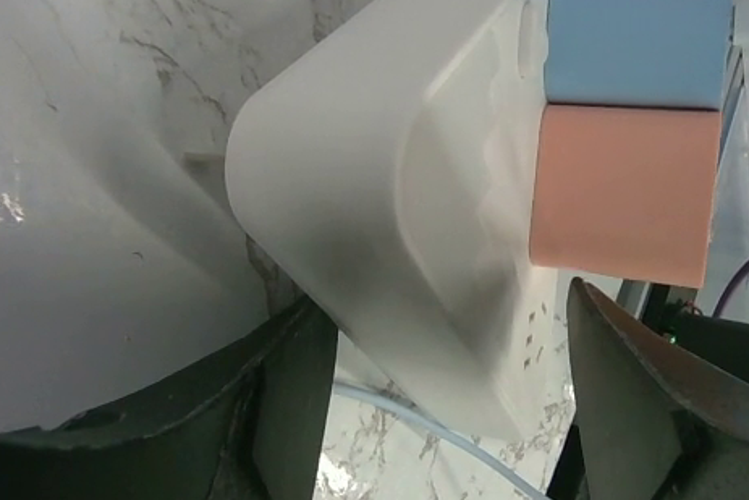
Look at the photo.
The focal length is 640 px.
Q: Determine whether the strip or the pink plug at pixel [626, 191] is closer to the camera. Reply in plain English.
A: The nearer one is the strip.
Q: Does the pink plug at pixel [626, 191] measure less than 3 in from side to side?
A: yes
Q: What's the depth of the blue plug at pixel [643, 13] in this frame? Reply in plain English.
A: Approximately 5.8 in.
